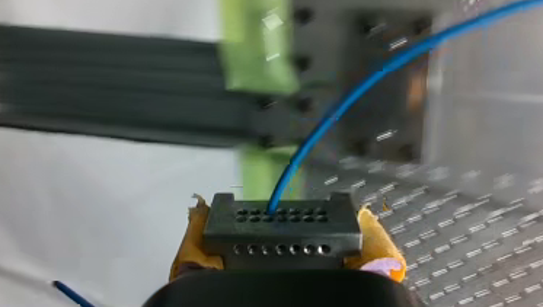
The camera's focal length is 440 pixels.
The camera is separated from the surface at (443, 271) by 31.4 cm.
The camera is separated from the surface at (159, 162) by 36.5 cm.
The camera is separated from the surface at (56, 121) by 39.2 cm.
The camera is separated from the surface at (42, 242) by 44.5 cm.
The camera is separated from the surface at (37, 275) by 46.4 cm.
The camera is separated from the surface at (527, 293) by 29.9 cm.
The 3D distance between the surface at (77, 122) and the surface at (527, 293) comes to 37.6 cm.
